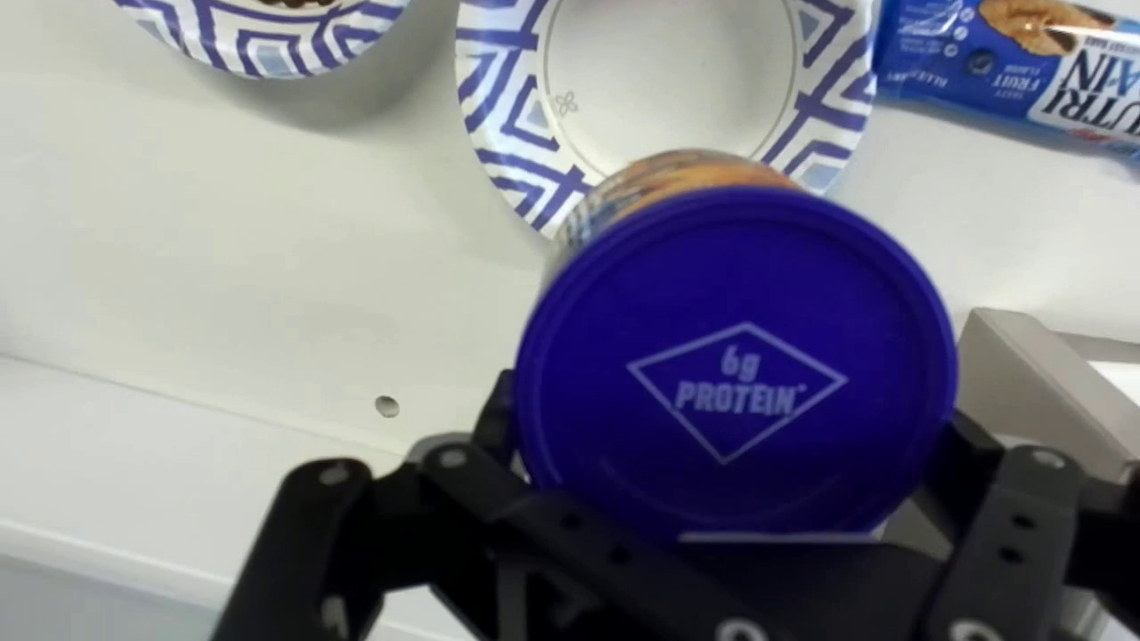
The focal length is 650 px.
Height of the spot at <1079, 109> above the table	1.5 cm
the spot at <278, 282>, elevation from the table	0.0 cm
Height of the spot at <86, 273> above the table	0.0 cm
